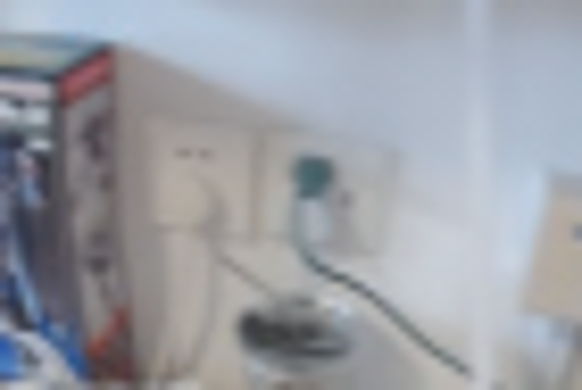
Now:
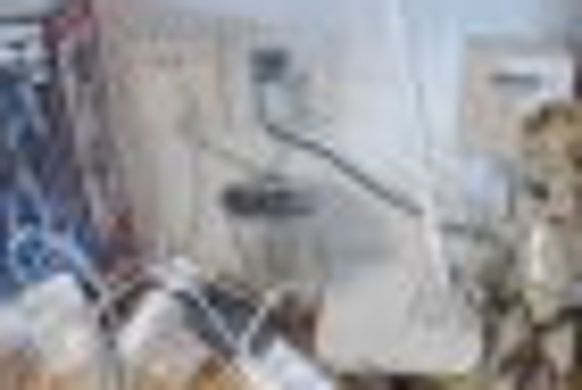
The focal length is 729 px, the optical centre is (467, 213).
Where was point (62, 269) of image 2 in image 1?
[41, 372]
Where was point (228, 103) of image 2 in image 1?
[259, 214]
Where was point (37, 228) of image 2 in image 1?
[19, 317]
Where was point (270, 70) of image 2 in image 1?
[313, 183]
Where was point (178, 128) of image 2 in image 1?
[197, 233]
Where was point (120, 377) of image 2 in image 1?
out of view
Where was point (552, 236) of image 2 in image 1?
out of view
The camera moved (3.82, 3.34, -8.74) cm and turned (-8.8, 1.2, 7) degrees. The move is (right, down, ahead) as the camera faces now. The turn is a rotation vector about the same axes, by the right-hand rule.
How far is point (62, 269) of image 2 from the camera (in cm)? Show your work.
In image 1: (41, 372)
Lens distortion: too large to triangulate
Estimated depth ≈ 59.2 cm
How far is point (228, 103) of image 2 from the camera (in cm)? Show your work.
In image 1: (259, 214)
Lens distortion: too large to triangulate
Estimated depth ≈ 59.6 cm
